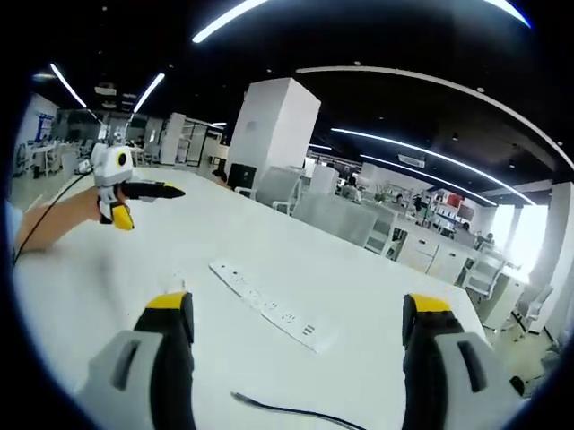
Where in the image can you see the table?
[108,270]

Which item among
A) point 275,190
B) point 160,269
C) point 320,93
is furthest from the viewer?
point 320,93

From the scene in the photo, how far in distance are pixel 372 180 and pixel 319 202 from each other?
480.3 cm

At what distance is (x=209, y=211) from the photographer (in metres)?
0.732

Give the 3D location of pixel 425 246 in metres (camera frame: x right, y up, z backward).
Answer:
(1.400, -0.348, -1.708)

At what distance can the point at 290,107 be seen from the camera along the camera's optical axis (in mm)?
2883

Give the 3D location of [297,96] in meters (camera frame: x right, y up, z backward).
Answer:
(-0.004, 2.124, -2.903)

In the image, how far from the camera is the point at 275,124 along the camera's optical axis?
9.194 feet

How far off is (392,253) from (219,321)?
7.127 feet

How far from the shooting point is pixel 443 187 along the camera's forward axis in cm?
448.2

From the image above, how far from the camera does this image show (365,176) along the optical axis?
527.1 cm

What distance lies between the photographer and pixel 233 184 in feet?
9.391

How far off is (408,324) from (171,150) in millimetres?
6806

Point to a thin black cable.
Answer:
(296,411)

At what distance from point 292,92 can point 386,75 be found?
160.4cm

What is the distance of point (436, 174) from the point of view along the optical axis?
450.0 centimetres

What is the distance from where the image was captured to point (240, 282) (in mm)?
361

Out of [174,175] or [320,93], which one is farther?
[320,93]

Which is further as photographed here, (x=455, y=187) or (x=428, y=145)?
(x=455, y=187)

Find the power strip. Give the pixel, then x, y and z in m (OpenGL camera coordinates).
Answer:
(269, 305), at (-0.052, -0.167, -0.320)
